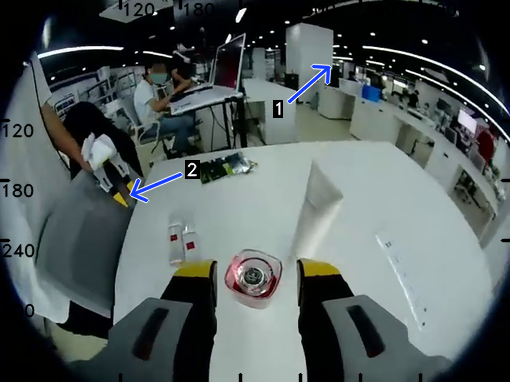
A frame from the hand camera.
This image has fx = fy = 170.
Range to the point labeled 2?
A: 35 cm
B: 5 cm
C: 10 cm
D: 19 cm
A: 35 cm
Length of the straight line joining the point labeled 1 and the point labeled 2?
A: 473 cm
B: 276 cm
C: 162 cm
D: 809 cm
A: 473 cm
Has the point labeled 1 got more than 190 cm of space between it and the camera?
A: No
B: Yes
B: Yes
